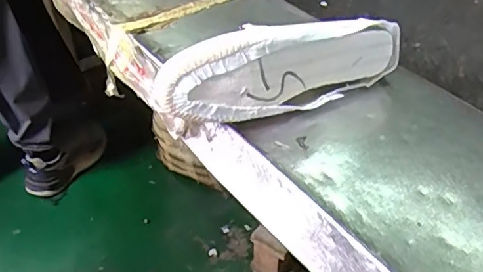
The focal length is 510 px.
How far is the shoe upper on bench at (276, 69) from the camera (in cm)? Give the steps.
Edges: (152, 88), (400, 45)
Physical size ~ 24.6 cm
Size in pixels = sqrt((400 - 152)**2 + (88 - 45)**2) = 252 px
Distance = focal length * physical size / size in pixels = 510 * 24.6 / 252 = 49.8 cm
